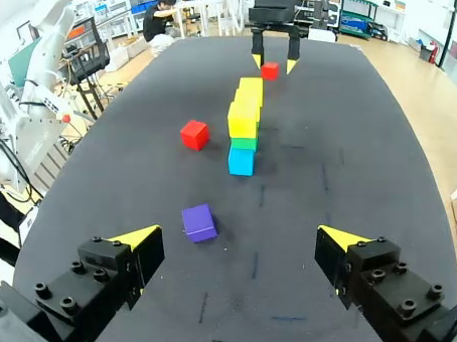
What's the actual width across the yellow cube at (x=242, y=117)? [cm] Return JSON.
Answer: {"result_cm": 3.1}
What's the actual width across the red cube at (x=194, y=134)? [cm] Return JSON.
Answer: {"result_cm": 3.9}
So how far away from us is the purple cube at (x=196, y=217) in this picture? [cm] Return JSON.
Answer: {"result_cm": 21.2}
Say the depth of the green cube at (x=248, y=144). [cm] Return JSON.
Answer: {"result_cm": 26.1}
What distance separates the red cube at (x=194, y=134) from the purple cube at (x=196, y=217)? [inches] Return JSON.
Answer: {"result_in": 5.1}
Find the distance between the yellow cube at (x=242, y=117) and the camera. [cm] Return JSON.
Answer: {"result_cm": 22.6}
